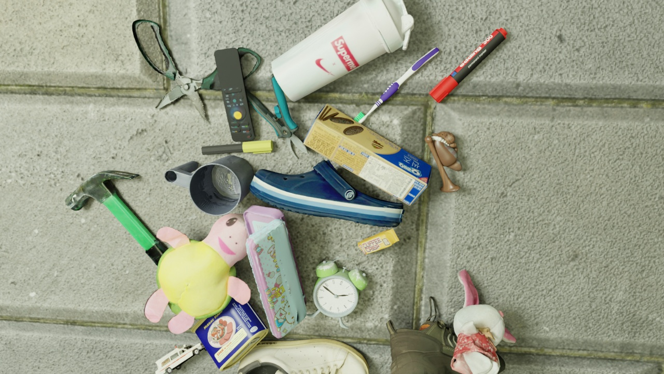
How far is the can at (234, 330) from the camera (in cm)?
85.2
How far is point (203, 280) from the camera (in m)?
0.77
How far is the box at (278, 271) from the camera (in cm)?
77.8
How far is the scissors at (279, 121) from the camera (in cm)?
78.7
